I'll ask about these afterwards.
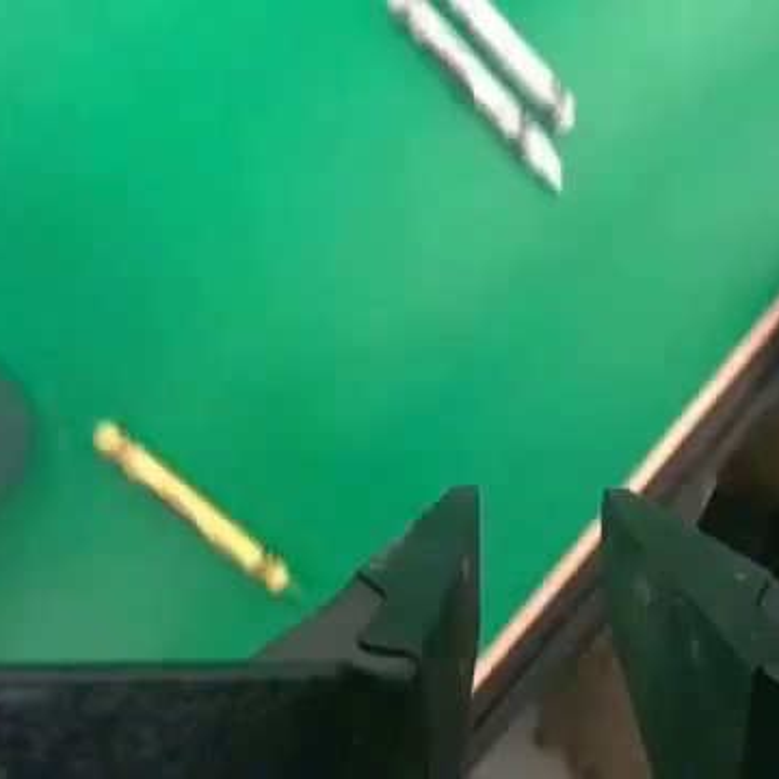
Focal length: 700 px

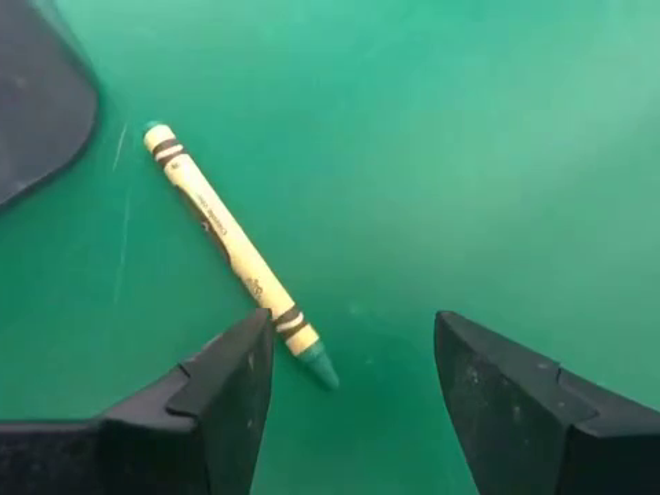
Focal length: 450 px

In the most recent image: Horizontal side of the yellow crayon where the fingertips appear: right
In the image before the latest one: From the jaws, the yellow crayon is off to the left as seen in the photo.
